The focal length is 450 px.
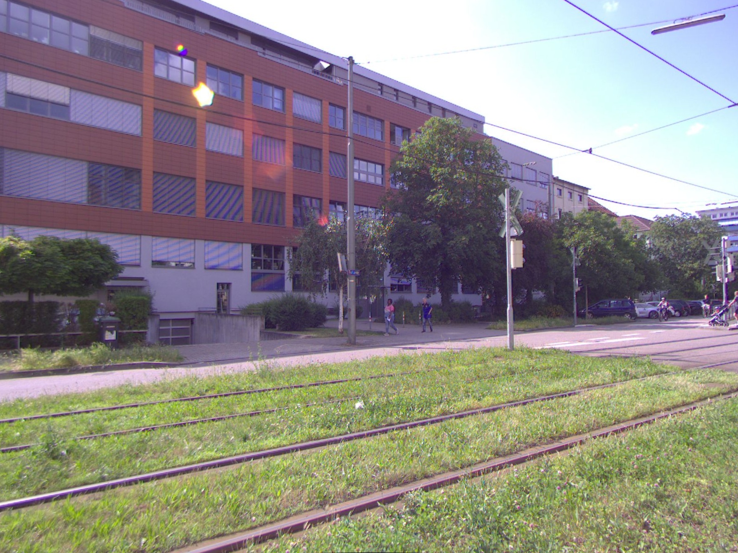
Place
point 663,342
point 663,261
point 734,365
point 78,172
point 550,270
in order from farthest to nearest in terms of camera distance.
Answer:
point 663,261 > point 550,270 > point 78,172 > point 663,342 > point 734,365

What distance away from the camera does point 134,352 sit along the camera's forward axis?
1263 cm

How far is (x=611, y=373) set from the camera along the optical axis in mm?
8382

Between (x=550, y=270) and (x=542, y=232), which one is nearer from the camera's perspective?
(x=550, y=270)

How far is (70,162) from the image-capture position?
2816 cm

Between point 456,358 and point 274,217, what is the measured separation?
2887 centimetres

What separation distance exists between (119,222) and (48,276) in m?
17.1

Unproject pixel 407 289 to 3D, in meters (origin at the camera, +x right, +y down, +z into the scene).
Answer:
(3.91, 1.23, 45.88)

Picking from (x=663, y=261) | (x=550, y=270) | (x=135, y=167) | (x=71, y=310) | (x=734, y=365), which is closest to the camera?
(x=734, y=365)

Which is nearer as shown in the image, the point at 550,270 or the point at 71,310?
the point at 71,310

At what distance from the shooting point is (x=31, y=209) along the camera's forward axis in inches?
1051

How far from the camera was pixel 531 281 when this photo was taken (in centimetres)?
3774

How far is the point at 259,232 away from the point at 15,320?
22189mm

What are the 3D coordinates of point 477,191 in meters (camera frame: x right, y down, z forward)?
(7.81, -5.93, 32.65)

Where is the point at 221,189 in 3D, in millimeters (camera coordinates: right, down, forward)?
(-11019, -6289, 34130)

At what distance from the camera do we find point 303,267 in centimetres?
1967

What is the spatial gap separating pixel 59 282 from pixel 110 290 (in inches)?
660

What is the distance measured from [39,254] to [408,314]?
20.9 metres

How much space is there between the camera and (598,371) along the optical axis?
8.29 m

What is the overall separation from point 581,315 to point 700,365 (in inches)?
1020

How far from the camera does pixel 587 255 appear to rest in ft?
104

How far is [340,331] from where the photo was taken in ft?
67.6

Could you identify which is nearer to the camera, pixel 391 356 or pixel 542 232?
pixel 391 356
